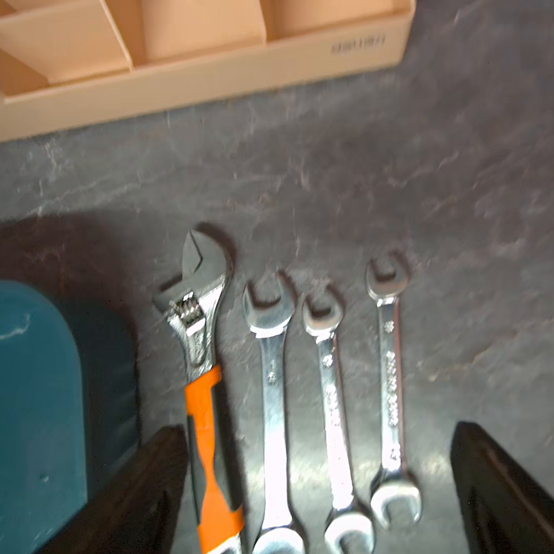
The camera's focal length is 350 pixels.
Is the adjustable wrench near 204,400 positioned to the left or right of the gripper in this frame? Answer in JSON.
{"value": "left"}
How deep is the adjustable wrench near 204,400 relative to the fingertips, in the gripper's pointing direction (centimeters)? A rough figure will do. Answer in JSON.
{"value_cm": 9}
